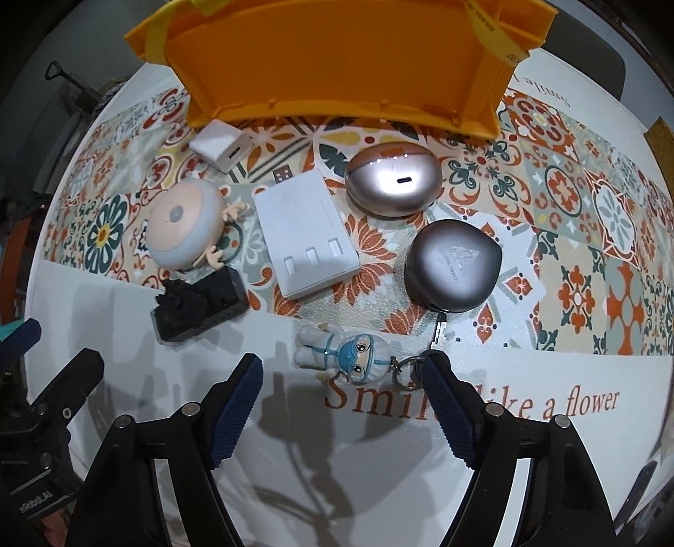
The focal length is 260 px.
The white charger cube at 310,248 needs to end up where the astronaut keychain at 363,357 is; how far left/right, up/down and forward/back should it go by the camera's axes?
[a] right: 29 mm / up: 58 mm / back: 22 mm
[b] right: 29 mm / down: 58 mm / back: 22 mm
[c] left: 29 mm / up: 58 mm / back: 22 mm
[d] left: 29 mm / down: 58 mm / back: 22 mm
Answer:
[b]
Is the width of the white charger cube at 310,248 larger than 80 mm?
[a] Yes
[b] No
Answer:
[b]
